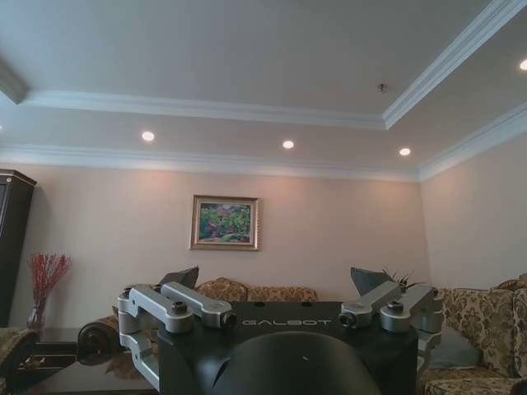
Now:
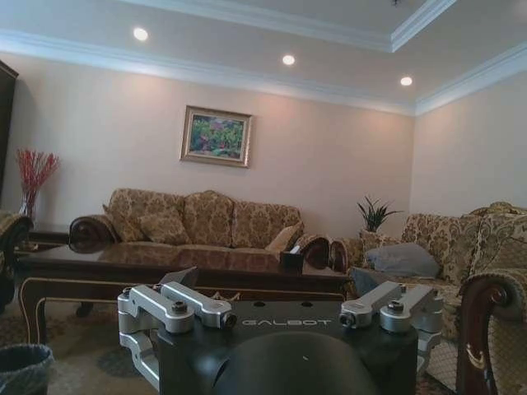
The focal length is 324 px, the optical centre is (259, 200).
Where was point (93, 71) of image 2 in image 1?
[105, 172]
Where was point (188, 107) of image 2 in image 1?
[195, 196]
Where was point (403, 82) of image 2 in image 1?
[401, 153]
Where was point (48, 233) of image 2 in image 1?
[56, 343]
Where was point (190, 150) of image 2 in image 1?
[200, 238]
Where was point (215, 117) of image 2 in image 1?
[222, 203]
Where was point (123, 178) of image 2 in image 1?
[134, 273]
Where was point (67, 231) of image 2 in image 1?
[75, 340]
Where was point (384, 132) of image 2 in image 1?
[391, 201]
